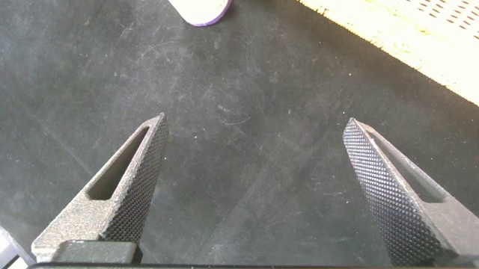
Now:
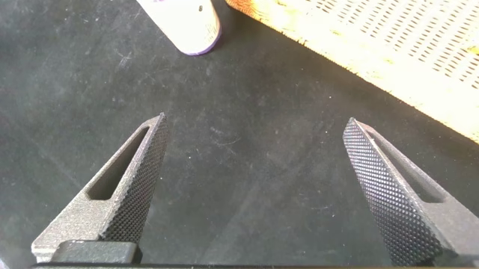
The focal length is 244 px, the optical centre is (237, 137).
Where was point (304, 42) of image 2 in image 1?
[323, 12]
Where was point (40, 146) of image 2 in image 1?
[41, 123]
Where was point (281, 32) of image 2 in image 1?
[298, 0]
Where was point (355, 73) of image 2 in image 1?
[380, 47]
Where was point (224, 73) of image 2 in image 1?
[234, 46]
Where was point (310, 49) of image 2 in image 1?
[330, 20]
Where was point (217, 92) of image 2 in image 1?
[226, 67]
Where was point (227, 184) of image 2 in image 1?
[235, 166]
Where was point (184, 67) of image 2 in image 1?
[190, 39]
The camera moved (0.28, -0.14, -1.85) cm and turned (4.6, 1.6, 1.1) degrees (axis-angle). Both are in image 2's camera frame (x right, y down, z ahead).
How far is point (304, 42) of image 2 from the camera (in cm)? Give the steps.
In image 1: (323, 12)
Lens distortion: small
With the camera's turn undone = (323, 12) rotated by (-4.6, -1.6, -1.1) degrees = (310, 35)
Disparity in y = 35 - 42 = -7 px, too small to triangulate
Depth ≈ 28.2 cm
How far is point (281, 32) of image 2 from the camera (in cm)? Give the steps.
In image 1: (298, 0)
Lens distortion: small
With the camera's turn undone = (298, 0) rotated by (-4.6, -1.6, -1.1) degrees = (286, 24)
Disparity in y = 24 - 32 = -8 px, too small to triangulate
Depth ≈ 29.1 cm
